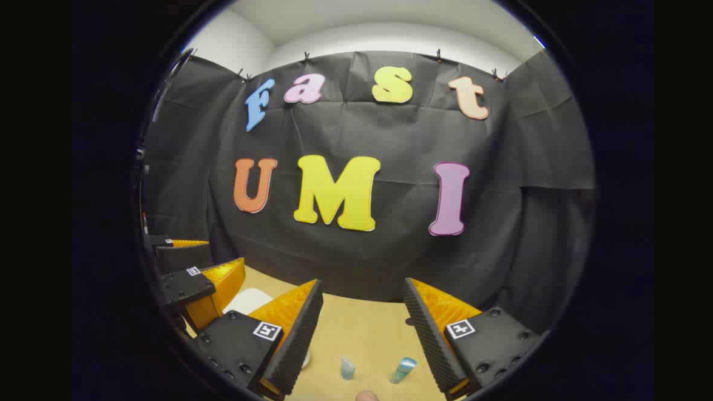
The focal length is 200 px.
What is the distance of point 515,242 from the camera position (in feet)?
2.182

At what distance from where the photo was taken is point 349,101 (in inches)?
31.07

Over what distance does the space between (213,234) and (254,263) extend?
41.7 centimetres

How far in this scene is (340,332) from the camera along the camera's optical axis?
53.3cm

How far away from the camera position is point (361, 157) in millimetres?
744

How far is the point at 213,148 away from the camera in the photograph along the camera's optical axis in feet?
3.372

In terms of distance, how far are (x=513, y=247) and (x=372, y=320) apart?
2.323 ft

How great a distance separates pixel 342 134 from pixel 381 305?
832mm

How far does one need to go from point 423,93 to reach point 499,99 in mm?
416

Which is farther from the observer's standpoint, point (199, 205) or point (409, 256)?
point (199, 205)

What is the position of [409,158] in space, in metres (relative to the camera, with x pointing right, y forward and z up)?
(0.197, 0.716, 0.181)

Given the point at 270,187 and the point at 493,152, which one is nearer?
the point at 493,152

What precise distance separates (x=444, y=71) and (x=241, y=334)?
1159 mm

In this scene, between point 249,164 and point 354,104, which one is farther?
point 249,164

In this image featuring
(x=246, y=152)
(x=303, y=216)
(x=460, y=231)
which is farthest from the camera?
(x=246, y=152)

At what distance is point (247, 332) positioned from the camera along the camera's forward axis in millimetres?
59

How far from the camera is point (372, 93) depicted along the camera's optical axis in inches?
30.20

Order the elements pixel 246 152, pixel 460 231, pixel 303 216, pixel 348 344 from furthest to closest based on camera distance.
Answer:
pixel 246 152 > pixel 303 216 > pixel 460 231 > pixel 348 344

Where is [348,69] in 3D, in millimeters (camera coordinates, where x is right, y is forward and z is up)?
(-43, 788, 741)

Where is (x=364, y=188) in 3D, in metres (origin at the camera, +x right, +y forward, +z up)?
(0.032, 0.728, 0.049)

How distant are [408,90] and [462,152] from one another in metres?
0.391

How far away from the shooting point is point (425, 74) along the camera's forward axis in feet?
2.405

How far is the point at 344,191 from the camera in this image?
2.450 ft
